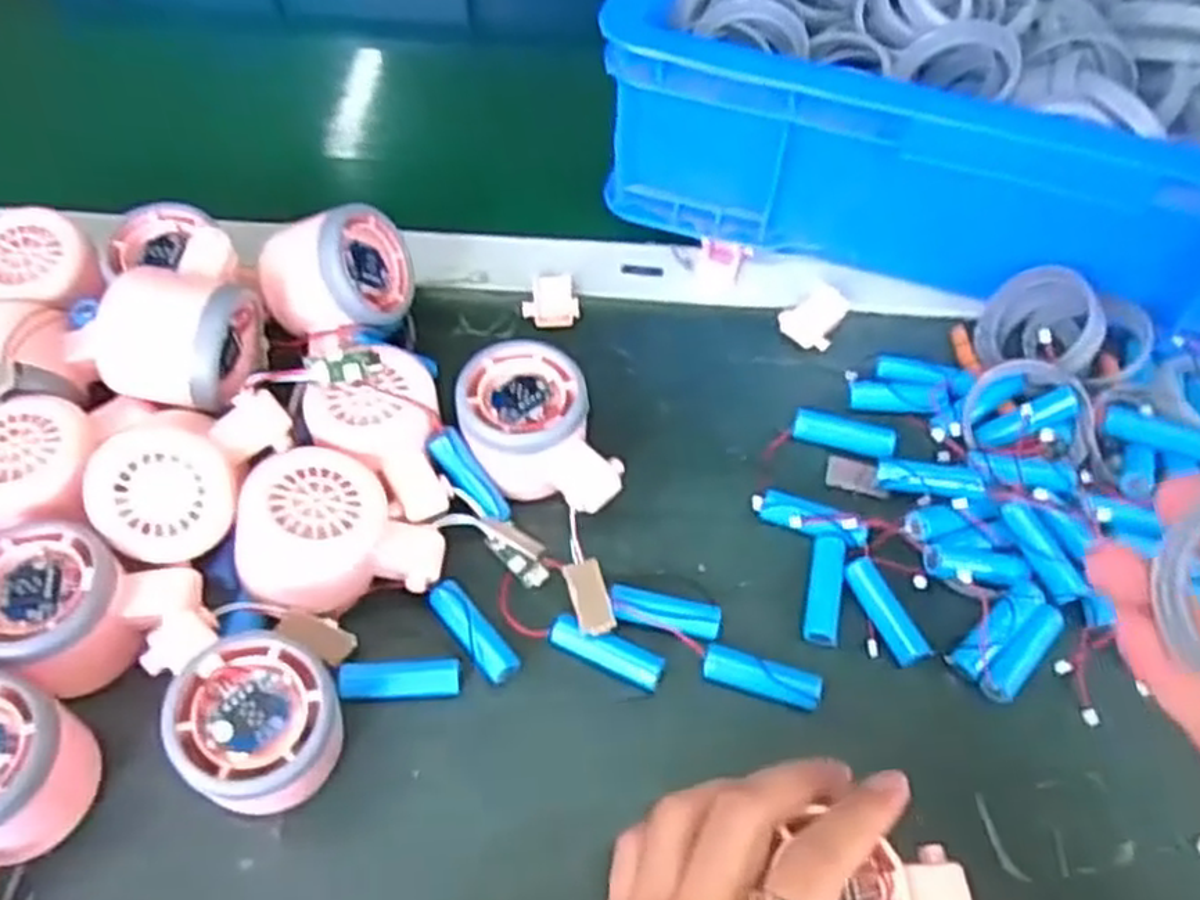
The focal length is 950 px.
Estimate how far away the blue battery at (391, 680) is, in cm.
39.6
